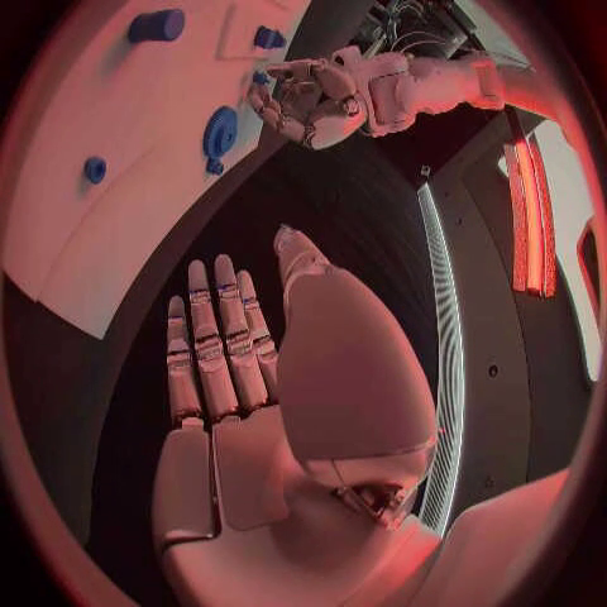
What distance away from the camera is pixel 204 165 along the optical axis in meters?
0.18

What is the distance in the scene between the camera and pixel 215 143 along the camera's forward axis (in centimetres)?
16.8

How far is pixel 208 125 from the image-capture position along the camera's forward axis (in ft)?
0.47

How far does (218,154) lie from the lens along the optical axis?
18.2 cm

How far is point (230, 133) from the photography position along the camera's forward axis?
0.570ft

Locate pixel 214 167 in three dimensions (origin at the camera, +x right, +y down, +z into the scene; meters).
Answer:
(-0.120, -0.152, 0.195)

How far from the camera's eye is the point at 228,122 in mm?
159

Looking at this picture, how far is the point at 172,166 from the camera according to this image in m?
0.13

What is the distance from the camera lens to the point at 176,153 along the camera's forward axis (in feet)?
0.42

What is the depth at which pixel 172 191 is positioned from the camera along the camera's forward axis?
0.16 metres
